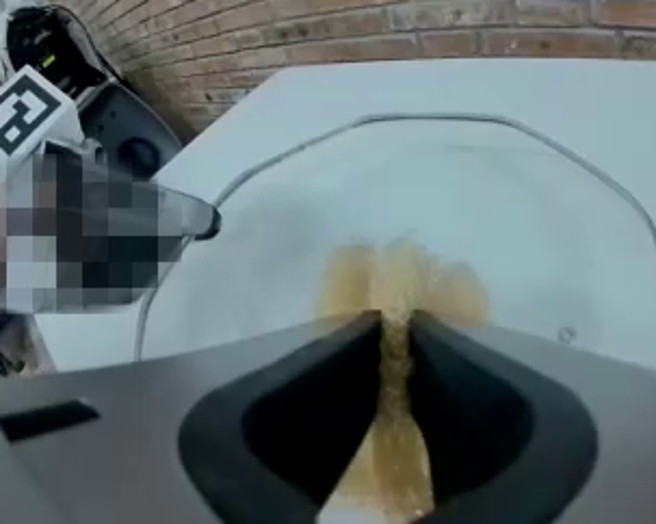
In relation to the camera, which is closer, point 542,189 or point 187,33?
point 542,189

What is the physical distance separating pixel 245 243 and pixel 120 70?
173.0 cm

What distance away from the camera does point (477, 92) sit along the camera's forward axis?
1.126 feet

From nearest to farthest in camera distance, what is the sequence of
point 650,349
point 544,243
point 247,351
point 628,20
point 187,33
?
point 247,351
point 650,349
point 544,243
point 628,20
point 187,33

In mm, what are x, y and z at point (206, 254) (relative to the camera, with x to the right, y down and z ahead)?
(-129, -4, 355)

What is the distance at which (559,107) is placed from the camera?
27.7 cm

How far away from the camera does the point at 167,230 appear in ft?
0.74

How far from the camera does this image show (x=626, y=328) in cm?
16.4

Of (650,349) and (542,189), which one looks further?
(542,189)

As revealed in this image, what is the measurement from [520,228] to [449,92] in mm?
240

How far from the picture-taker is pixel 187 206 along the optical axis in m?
0.23

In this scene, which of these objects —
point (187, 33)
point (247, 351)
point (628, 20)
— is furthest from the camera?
point (187, 33)

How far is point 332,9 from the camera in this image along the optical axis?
0.55 meters

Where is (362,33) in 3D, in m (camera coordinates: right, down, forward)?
(0.057, -0.471, 0.562)

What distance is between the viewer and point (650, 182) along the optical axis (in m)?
0.19

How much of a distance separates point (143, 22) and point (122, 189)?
1.25m

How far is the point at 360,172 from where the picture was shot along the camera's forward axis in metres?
0.34

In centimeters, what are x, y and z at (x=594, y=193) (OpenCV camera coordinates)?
(22.2, -4.4, 21.4)

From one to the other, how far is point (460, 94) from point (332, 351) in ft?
1.28

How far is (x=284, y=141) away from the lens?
432 millimetres

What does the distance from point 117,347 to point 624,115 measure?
22.91 inches

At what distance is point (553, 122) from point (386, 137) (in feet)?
0.64

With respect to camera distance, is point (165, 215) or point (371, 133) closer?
point (165, 215)
